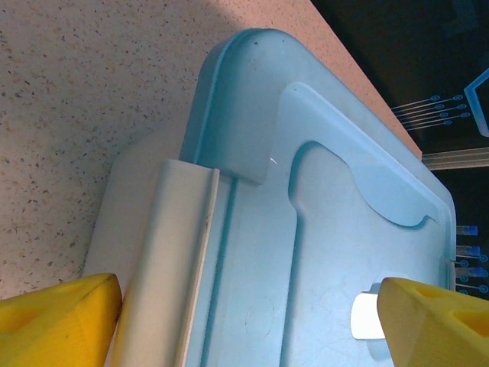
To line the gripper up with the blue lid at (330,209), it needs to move 40 mm right.
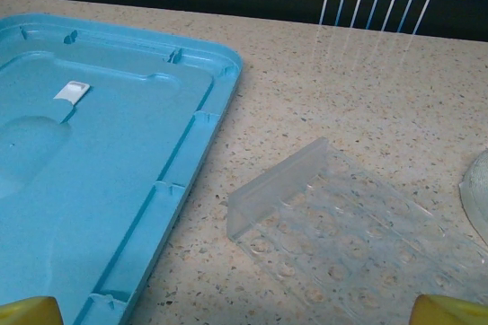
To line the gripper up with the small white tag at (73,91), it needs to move 126 mm left.
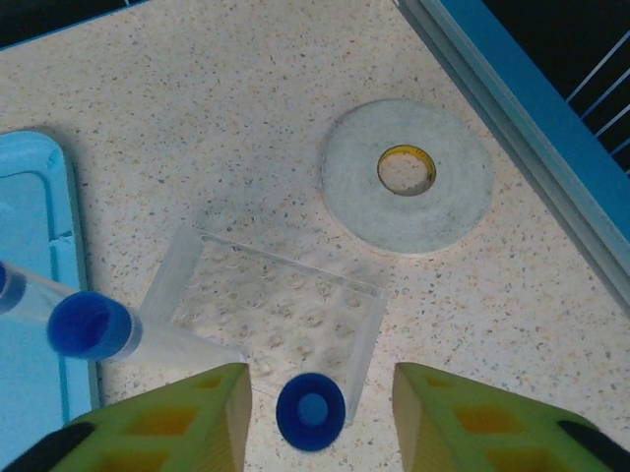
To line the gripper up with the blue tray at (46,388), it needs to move 166 mm left.
